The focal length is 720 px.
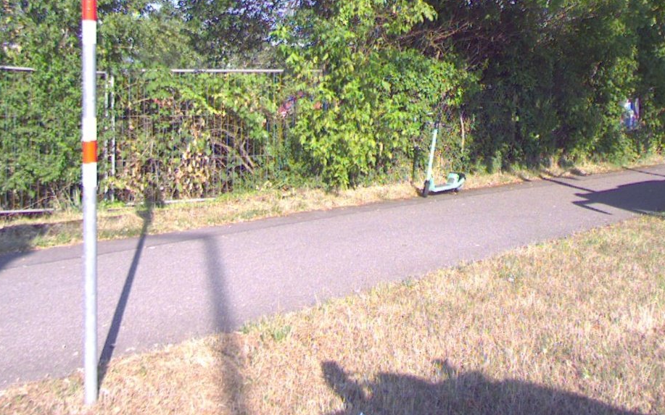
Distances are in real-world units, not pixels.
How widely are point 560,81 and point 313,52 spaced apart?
951 centimetres

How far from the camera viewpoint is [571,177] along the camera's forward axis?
14.4 metres

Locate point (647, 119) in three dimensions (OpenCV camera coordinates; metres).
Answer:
(9.20, -2.51, 21.23)

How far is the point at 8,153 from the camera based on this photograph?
354 inches

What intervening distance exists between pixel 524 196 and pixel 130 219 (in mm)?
6322

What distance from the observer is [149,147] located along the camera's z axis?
10.2 m

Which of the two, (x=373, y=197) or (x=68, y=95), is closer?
(x=68, y=95)

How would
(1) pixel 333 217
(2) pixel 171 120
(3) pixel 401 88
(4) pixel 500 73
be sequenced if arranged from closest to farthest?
(1) pixel 333 217
(2) pixel 171 120
(3) pixel 401 88
(4) pixel 500 73

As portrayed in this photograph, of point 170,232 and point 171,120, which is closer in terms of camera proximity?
point 170,232

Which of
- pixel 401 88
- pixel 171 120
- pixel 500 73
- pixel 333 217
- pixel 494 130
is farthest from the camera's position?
pixel 500 73

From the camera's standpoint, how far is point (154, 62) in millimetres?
9875

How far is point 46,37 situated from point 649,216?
325 inches

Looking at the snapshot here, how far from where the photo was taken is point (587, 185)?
1353 cm

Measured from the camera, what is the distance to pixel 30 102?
9.02 meters

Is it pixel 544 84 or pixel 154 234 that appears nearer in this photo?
pixel 154 234

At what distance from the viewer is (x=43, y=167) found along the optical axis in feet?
30.2

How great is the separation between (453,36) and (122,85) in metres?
7.77

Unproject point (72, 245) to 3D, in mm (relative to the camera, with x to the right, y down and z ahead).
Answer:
(-2481, 342, 6849)

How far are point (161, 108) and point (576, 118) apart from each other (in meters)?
11.3

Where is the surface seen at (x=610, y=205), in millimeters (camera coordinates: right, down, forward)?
(4174, -55, 11027)

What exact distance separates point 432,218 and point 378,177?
2466 mm

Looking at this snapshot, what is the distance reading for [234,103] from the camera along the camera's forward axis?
10.1m

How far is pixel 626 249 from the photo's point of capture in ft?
24.1
